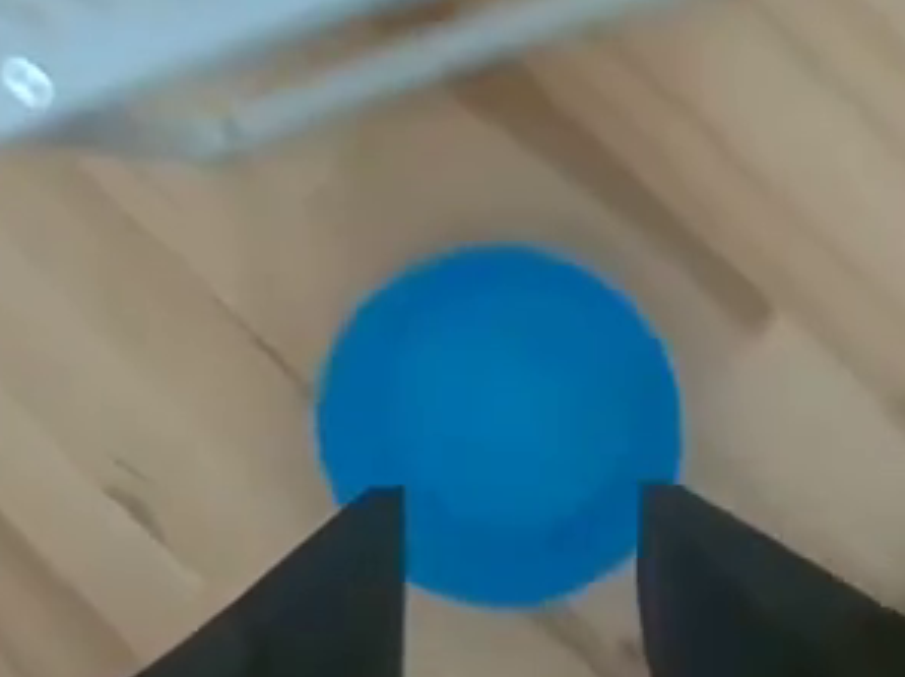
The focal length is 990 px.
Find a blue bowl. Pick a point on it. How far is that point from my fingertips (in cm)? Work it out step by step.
Where the fingertips would meet: at (527, 524), depth ~ 10.9 cm
Blue bowl: at (498, 391), depth ~ 36.3 cm
Forward = object depth - fingertip depth = 36.3 - 10.9 = 25.4 cm
Right of the fingertips ~ 1.4 cm
Down from the fingertips ~ -0.6 cm
Total distance = sqrt(forward**2 + right**2 + down**2) = sqrt(25.4**2 + 1.4**2 + (-0.6)**2) = 25.4 cm
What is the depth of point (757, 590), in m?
0.077
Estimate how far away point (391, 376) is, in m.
0.359
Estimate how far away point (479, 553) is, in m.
0.352
